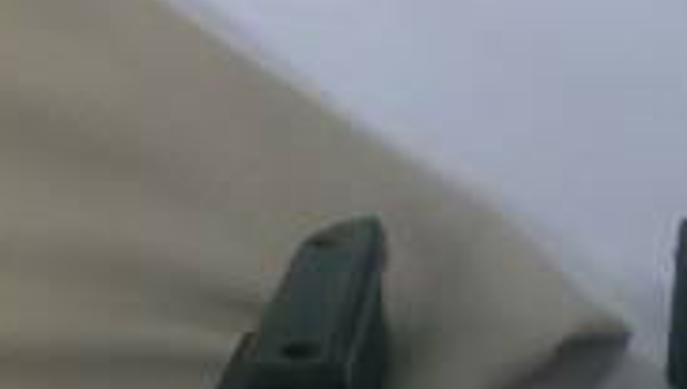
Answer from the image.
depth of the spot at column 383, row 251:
96 millimetres.
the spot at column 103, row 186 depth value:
118 millimetres.
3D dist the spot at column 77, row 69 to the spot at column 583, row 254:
84 millimetres.
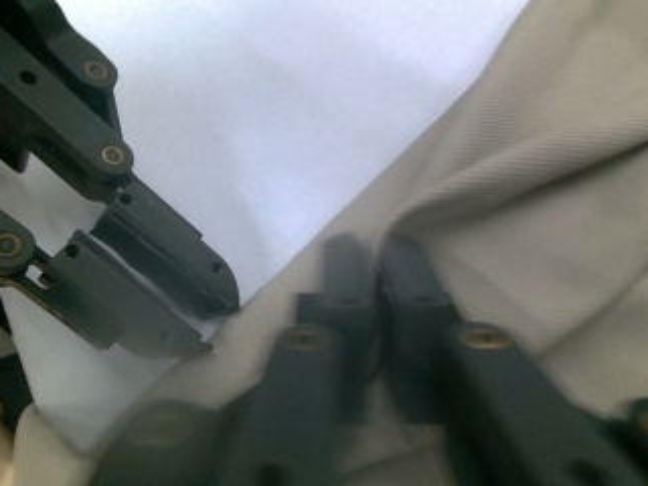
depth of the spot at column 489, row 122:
118 millimetres.
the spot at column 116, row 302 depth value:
98 millimetres.
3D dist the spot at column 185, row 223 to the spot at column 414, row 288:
71 millimetres.
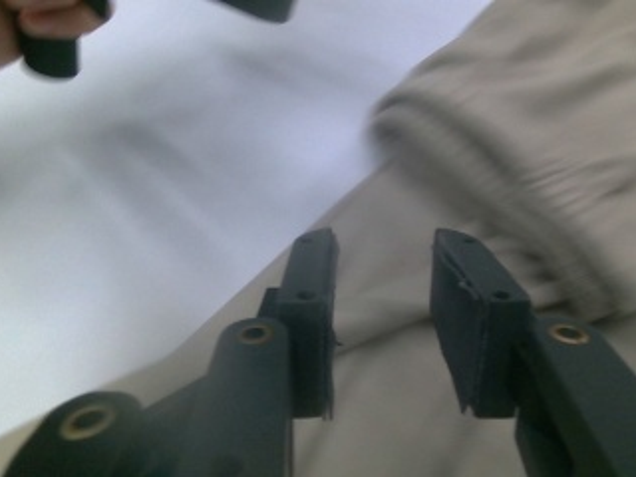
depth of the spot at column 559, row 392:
54 millimetres.
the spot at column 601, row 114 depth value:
174 millimetres.
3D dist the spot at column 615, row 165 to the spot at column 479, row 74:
75 millimetres.
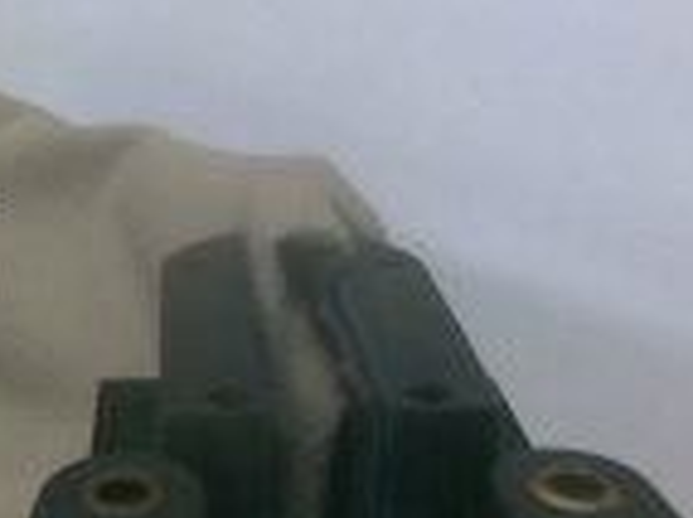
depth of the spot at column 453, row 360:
87 millimetres.
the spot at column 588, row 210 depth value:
263 millimetres.
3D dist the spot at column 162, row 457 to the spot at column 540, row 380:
168 millimetres.
